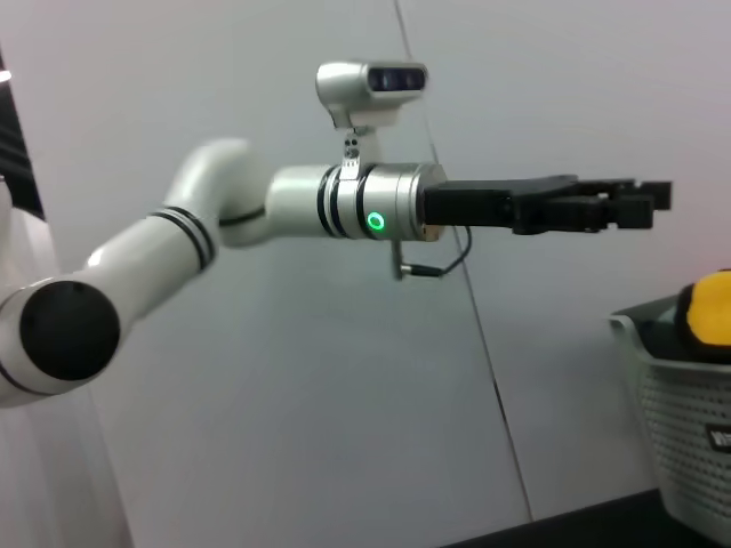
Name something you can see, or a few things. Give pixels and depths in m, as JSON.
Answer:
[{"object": "towel", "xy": [708, 306], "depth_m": 0.554}, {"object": "storage box", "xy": [674, 446], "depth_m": 0.601}]

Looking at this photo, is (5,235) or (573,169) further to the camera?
(573,169)

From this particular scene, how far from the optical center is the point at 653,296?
69.5cm

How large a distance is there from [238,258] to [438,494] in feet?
0.97

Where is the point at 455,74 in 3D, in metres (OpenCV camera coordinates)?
(0.080, -0.198, 0.682)

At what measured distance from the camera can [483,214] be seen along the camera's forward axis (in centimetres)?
45.0

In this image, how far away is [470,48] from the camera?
0.69 metres

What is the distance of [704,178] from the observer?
2.312ft

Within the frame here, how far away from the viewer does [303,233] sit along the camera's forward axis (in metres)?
0.51

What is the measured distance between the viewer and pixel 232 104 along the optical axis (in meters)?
0.66

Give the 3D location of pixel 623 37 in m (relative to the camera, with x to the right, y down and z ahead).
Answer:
(0.250, -0.240, 0.701)

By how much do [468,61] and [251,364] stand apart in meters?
0.36

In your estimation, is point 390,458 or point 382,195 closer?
point 382,195

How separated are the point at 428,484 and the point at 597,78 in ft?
1.43

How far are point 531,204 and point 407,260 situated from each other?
243 millimetres

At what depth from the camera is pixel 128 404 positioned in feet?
2.12

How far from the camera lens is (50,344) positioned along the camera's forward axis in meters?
0.37
